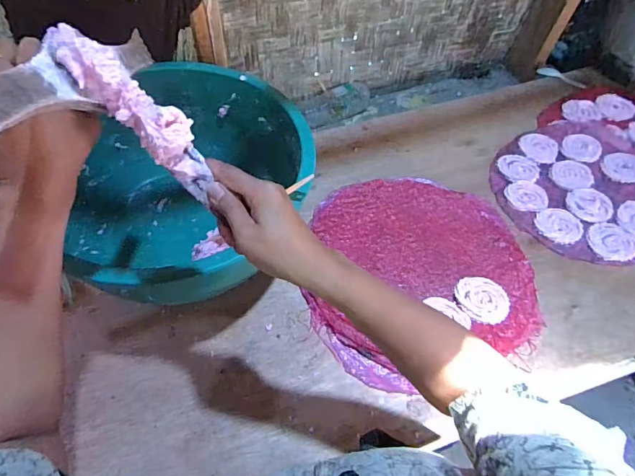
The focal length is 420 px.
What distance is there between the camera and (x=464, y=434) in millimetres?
370

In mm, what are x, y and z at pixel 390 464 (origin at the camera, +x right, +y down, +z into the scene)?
(59, 186, 347)

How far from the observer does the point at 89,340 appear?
63.7 centimetres

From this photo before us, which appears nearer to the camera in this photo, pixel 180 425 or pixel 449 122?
pixel 180 425

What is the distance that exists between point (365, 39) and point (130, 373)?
2.898 feet

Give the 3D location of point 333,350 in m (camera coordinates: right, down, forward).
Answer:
(0.023, 0.175, 0.650)

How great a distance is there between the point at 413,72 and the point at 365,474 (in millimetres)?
1051

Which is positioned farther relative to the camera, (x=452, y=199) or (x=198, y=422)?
(x=452, y=199)

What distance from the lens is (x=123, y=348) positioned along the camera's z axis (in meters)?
0.63

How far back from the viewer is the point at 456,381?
0.38 meters

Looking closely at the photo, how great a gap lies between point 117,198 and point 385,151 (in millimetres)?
560

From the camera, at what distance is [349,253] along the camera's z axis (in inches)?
29.47

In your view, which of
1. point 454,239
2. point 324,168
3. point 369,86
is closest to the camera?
point 454,239

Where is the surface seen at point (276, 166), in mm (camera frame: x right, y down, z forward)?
(-81, -136, 797)

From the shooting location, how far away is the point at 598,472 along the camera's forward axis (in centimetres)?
25.7

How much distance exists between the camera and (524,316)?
68.4 cm

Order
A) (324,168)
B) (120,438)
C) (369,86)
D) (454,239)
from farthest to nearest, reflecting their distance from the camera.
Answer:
1. (369,86)
2. (324,168)
3. (454,239)
4. (120,438)

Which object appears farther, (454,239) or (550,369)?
(454,239)

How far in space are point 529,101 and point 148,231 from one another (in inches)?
34.85

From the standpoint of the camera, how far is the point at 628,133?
94.2 cm

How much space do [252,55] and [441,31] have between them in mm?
496

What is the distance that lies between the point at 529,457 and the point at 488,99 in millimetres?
909

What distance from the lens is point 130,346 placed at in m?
0.63
